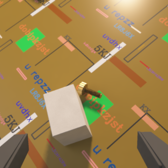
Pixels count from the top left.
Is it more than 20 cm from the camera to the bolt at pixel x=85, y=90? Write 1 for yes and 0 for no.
1

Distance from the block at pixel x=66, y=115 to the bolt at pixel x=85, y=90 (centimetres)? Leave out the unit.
7.0

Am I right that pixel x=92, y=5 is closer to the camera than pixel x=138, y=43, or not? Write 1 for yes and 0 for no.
0

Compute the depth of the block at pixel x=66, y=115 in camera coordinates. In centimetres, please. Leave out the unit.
25.0

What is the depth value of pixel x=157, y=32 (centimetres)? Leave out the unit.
35.1

